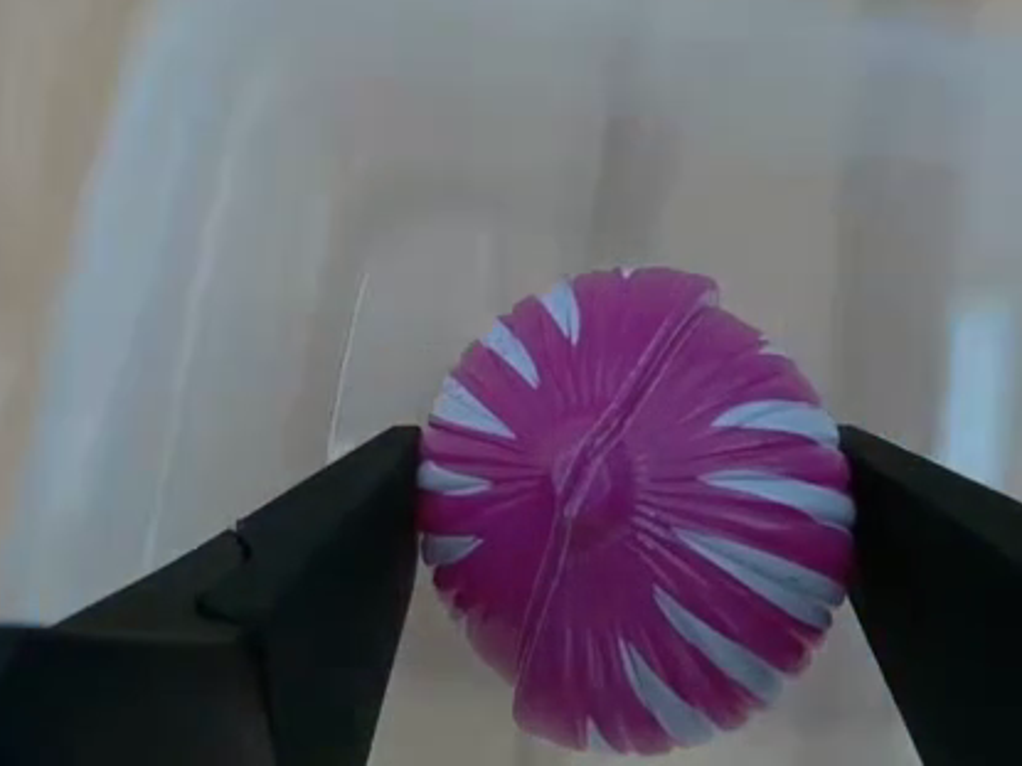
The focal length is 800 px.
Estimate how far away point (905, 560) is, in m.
0.086
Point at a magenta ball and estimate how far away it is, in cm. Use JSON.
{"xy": [636, 506], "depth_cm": 8.5}
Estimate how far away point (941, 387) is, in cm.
14.6
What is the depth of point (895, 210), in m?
0.149
